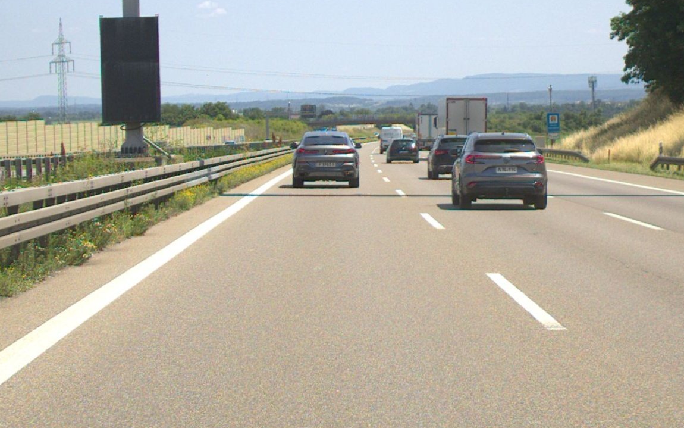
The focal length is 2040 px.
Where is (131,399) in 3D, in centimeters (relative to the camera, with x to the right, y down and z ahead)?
(-119, 104, 1153)

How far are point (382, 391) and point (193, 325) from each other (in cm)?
416

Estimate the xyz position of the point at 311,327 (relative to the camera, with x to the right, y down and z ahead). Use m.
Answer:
(-0.24, 0.87, 15.84)

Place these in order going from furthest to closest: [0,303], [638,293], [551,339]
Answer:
[638,293] → [0,303] → [551,339]

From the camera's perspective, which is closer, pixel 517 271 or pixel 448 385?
pixel 448 385

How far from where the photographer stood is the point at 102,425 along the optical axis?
10.6 meters

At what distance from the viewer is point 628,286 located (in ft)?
66.1

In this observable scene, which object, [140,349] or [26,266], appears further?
[26,266]

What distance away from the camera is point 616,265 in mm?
23535

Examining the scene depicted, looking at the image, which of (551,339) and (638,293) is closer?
(551,339)

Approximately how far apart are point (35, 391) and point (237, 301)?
21.3 feet

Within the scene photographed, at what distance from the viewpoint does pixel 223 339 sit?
14.8 meters

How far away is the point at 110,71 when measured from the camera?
5199 centimetres

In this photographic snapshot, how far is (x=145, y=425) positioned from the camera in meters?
10.4

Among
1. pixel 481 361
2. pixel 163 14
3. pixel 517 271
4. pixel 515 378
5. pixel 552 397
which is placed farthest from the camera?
pixel 163 14

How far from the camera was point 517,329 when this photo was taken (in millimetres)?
15726

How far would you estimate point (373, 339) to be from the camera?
14932 mm

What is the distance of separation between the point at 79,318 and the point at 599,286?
19.8ft

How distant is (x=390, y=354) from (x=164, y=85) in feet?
129

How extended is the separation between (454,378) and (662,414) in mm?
1886

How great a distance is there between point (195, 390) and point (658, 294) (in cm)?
825

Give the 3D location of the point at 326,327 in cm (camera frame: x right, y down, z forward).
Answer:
(-12, 87, 1588)

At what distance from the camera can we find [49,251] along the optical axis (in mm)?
21960
